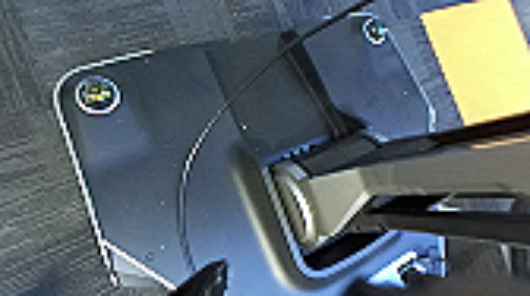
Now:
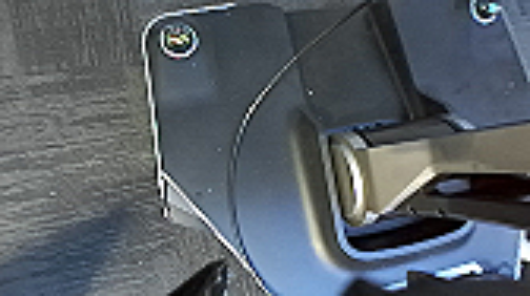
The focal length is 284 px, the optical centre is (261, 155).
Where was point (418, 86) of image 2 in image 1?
[337, 106]
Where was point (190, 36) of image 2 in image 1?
[111, 90]
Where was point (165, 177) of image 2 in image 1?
[109, 247]
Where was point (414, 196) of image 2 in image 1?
[357, 216]
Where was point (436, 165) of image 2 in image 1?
[370, 189]
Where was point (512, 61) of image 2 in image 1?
[403, 71]
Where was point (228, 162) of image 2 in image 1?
[176, 213]
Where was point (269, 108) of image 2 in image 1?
[209, 151]
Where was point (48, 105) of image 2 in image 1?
out of view
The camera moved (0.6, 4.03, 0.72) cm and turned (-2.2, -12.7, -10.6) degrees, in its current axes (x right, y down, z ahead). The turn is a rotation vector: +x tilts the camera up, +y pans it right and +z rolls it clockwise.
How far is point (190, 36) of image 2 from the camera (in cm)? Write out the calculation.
In image 1: (111, 90)
Lens distortion: small
Corrected for the turn = (111, 90) rotated by (2.2, 12.7, 10.6) degrees = (197, 65)
Parallax in y = 65 - 36 = 29 px
Pixels from centre = 65 - 155 = -90 px
Depth = (focal length * move down - pixels from centre * move ahead) / parallax = (284 * 4.03 - (-90) * 0.72) / 29 = (1144.52 - (-64.8)) / 29 = 1209.32 / 29 = 41.7 cm
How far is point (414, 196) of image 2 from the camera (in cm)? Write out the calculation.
In image 1: (357, 216)
Lens distortion: small
Corrected for the turn = (357, 216) rotated by (2.2, 12.7, 10.6) degrees = (419, 235)
Parallax in y = 235 - 196 = 39 px
Pixels from centre = 235 - 155 = 80 px
Depth = (focal length * move down - pixels from centre * move ahead) / parallax = (284 * 4.03 - 80 * 0.72) / 39 = (1144.52 - 57.6) / 39 = 1086.92 / 39 = 27.9 cm
